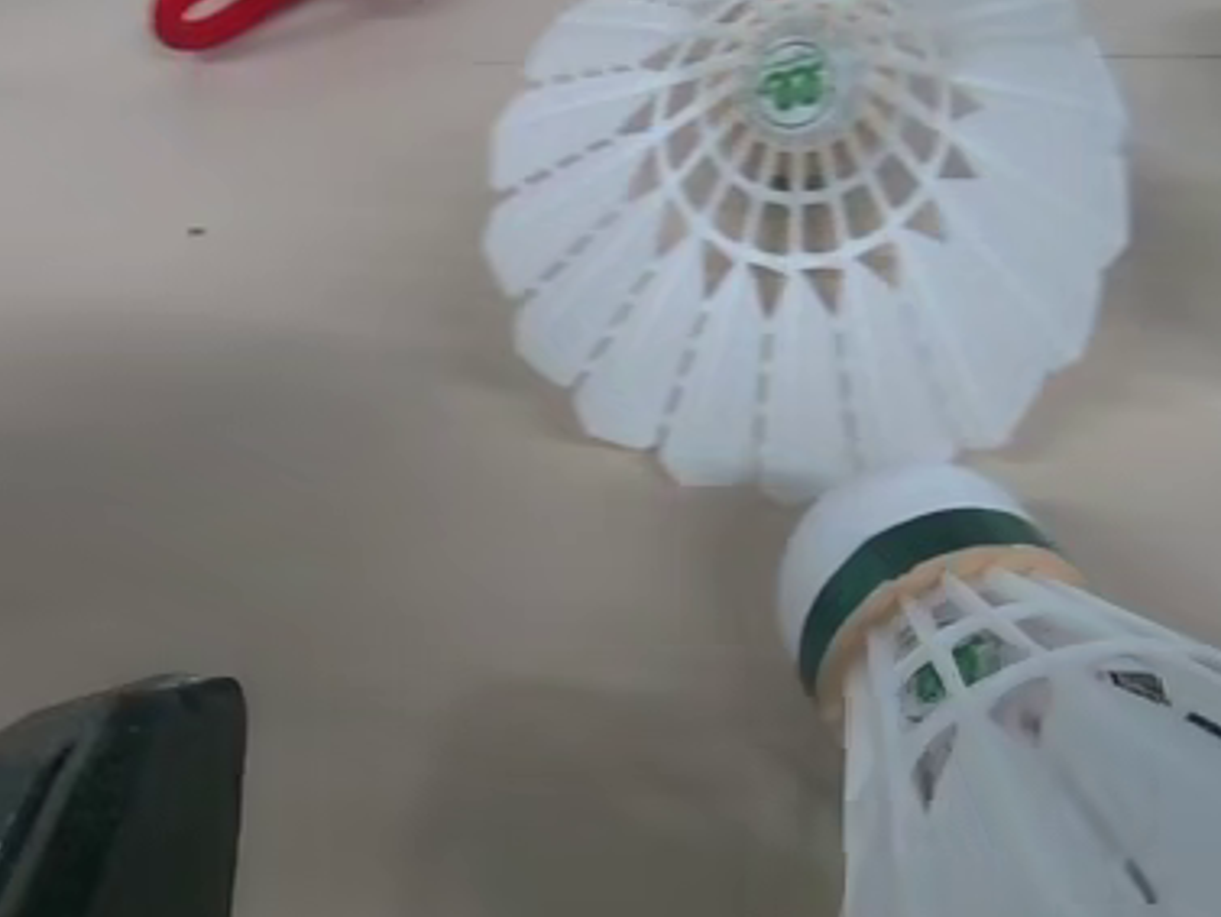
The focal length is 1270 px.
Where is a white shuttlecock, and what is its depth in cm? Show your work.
Location: (808, 234)
Opposite edges: (497, 272), (1123, 108)
Apparent size = √((1123 - 497)² + (272 - 108)²) = 647 px
Physical size ≈ 7.2 cm
Distance from the camera = focal length · physical size / apparent size = 1270 · 7.2 / 647 = 14.1 cm
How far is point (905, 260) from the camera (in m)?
0.146
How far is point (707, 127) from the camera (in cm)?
15.0
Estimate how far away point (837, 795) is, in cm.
11.8
